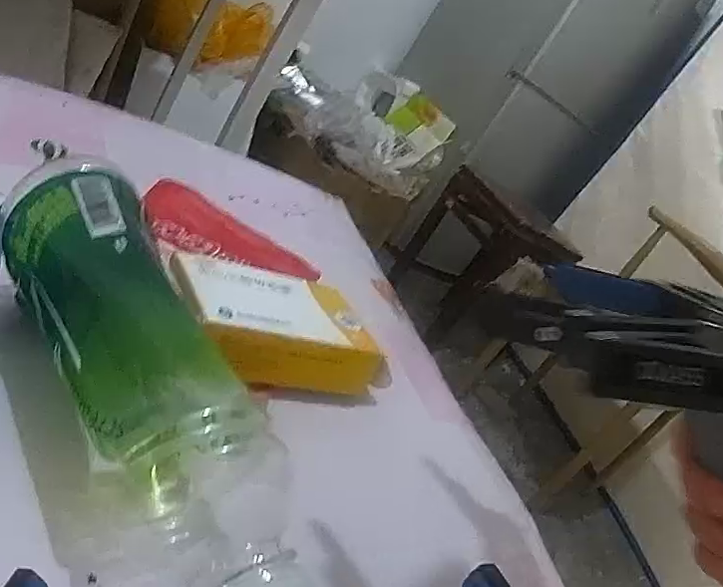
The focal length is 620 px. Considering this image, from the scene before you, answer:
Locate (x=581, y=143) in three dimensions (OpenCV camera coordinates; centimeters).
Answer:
(76.5, -54.1, 199.6)

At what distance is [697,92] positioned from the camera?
5.717 feet

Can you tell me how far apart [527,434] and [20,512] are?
157.1cm

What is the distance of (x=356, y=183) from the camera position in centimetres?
157.3

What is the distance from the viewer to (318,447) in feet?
1.014

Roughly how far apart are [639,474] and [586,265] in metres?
0.675

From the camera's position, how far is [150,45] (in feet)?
5.057

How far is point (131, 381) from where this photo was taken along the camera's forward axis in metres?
0.185

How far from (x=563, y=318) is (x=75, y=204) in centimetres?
18.9

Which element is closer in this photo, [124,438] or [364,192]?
[124,438]

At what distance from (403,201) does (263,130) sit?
46.8 cm

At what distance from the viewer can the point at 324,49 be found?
215.8 centimetres

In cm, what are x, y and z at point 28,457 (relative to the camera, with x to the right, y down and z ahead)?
(-12.6, 5.9, 20.3)

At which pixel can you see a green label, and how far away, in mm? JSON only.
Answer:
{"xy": [126, 383], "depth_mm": 185}

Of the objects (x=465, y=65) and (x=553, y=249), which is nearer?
(x=553, y=249)

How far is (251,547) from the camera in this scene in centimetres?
17.6

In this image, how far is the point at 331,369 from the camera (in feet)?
1.085

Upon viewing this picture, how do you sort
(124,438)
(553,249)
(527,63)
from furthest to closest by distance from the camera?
(527,63) > (553,249) > (124,438)
